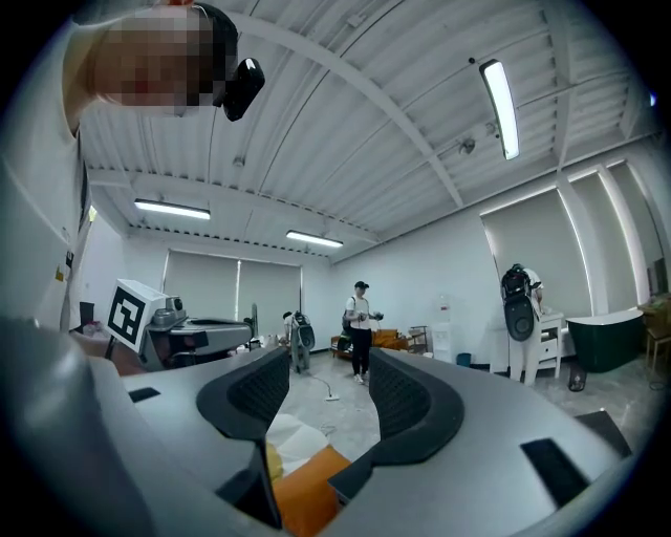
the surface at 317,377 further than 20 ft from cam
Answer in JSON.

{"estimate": false}

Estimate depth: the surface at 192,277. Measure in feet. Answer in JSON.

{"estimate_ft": 9.0}

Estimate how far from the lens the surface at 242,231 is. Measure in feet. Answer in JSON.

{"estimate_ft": 9.5}

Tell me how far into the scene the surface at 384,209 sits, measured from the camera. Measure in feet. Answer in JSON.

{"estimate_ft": 8.4}

